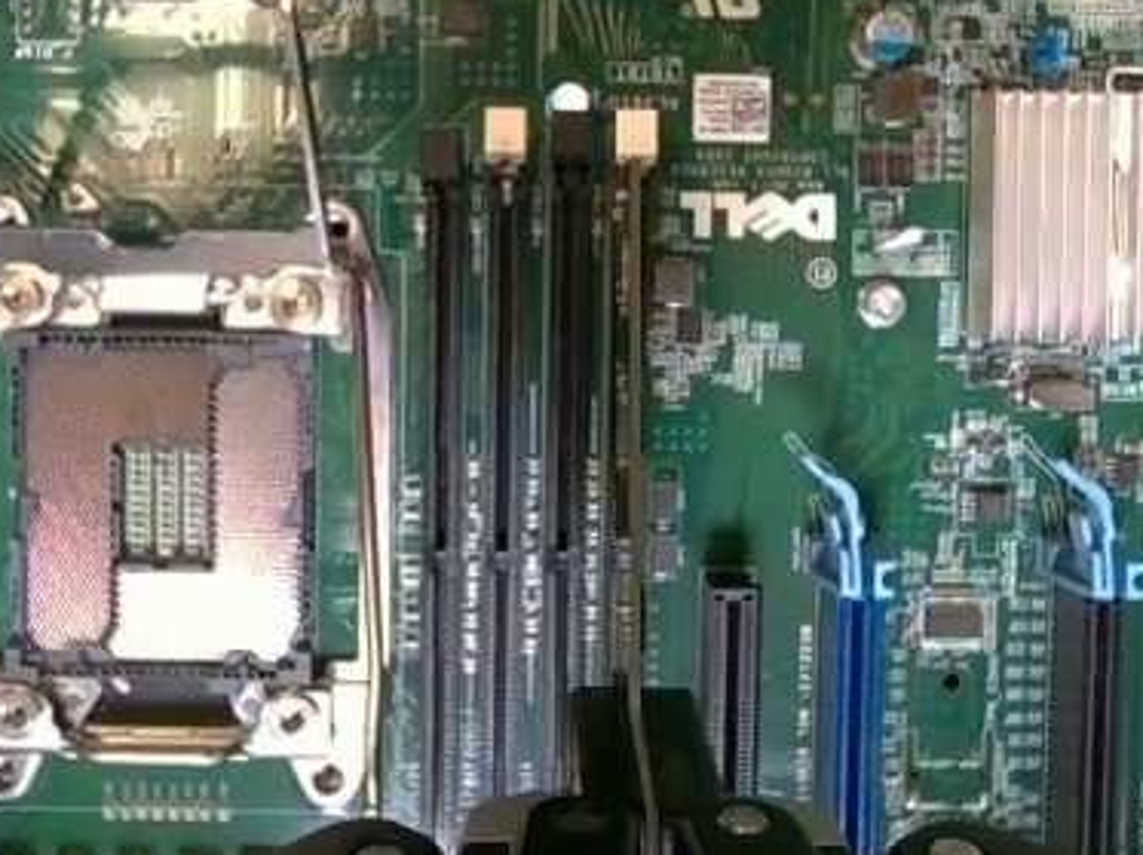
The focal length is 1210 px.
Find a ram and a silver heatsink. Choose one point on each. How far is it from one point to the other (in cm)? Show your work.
Ram: at (635, 565), depth: about 20.2 cm
Silver heatsink: at (1113, 209), depth: about 19.7 cm
Difference across the image: about 9.8 cm
Depth difference = 20.2 - 19.7 = 0.5 cm
Total distance = sqrt(difference across the image^2 + depth difference^2) = sqrt(9.8^2 + 0.5^2) = 9.8 cm
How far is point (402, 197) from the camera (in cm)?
20.6
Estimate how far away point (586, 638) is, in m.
0.21
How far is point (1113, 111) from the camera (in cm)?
19.7
